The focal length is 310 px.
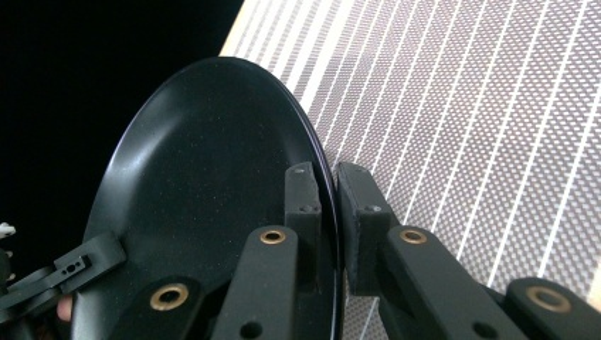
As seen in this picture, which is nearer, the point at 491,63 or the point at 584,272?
the point at 584,272

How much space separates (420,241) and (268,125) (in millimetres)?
98

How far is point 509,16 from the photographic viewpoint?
0.462 feet

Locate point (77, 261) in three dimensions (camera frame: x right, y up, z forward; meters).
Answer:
(-0.141, -0.058, 0.194)

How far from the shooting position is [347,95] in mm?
189

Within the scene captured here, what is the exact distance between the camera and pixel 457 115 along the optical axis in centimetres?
14.1

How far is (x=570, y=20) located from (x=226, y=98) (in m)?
0.163

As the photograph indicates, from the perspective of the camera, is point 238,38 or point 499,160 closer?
point 499,160

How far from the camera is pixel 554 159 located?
0.113 metres

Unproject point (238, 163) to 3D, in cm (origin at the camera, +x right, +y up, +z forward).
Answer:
(-3.3, 0.3, 16.7)

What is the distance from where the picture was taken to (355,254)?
7.7 cm

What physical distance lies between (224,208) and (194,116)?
69mm

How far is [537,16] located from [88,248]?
276mm

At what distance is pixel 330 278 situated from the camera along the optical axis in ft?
0.298

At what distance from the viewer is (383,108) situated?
0.169 meters

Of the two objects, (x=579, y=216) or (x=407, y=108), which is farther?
(x=407, y=108)

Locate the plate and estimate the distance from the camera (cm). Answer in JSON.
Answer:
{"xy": [206, 184], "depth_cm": 18.1}

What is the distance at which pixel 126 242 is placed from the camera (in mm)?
207

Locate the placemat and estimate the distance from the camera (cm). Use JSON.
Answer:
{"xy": [459, 128], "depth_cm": 13.9}
